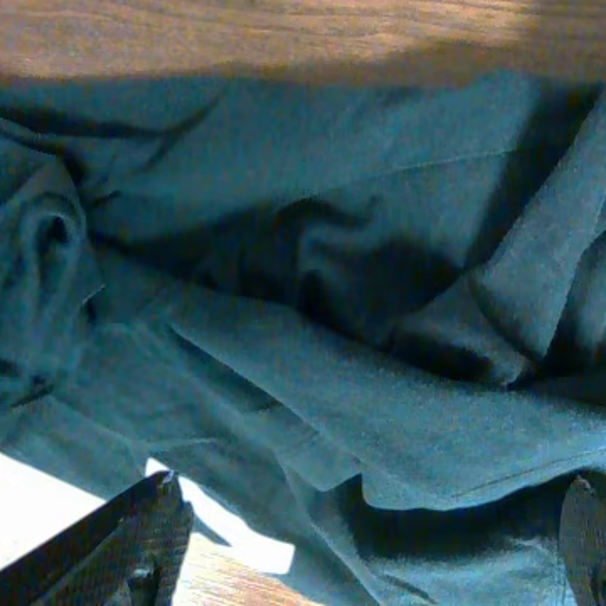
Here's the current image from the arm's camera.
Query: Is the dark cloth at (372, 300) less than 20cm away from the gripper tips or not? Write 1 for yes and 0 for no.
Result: 1
